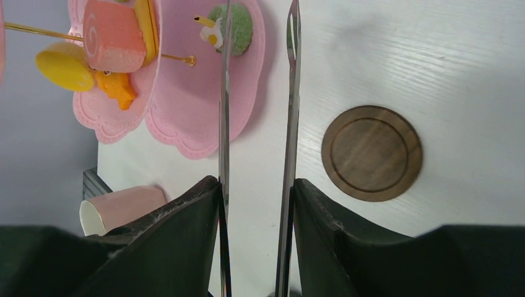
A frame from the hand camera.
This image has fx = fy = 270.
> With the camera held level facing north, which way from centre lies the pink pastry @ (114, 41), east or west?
West
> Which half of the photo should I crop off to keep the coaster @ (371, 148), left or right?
Left
